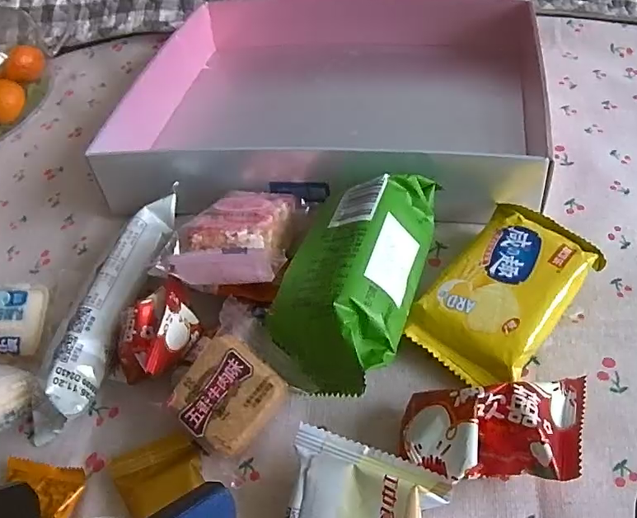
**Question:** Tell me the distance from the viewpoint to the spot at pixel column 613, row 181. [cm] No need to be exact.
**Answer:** Approximately 32 cm.

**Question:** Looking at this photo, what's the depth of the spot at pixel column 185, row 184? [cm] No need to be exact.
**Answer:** Approximately 33 cm.

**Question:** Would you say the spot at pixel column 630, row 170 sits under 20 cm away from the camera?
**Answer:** No.

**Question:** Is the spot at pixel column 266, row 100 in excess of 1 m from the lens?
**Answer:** No.

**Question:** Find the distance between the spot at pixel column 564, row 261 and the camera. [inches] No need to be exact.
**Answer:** Approximately 10 in.

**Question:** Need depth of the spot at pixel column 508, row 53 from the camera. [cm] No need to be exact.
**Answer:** Approximately 42 cm.

